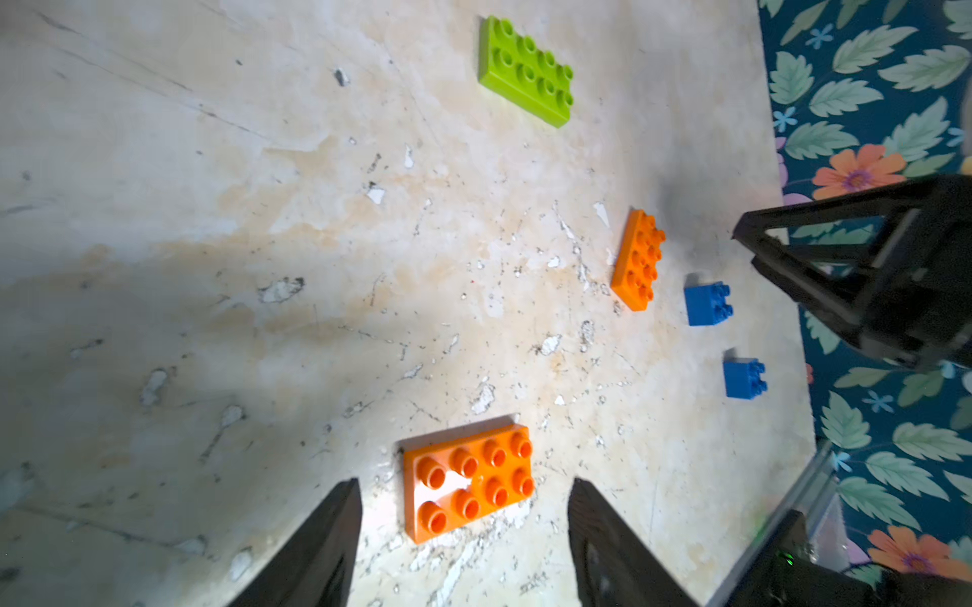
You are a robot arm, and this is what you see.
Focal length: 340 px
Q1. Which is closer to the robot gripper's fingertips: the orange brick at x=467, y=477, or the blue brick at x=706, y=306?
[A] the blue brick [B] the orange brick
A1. [B] the orange brick

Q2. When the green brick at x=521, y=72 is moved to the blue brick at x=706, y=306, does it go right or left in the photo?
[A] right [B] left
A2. [A] right

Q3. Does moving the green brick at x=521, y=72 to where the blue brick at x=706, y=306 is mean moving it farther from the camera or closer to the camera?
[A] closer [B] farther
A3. [B] farther

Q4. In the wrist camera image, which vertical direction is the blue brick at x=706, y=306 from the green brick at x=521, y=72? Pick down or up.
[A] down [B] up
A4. [A] down

